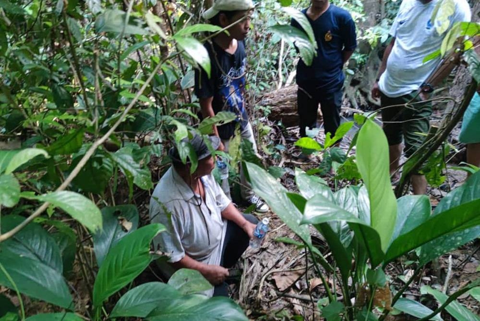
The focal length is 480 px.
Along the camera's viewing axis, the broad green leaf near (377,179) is 1.47 meters out.
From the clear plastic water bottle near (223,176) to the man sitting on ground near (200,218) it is 0.46 meters.
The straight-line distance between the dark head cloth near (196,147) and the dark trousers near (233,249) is 0.80 meters.
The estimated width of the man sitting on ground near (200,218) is 0.49 meters.
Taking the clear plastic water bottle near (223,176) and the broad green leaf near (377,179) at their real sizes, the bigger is the broad green leaf.
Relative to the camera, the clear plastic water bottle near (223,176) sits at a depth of 2.77 meters.
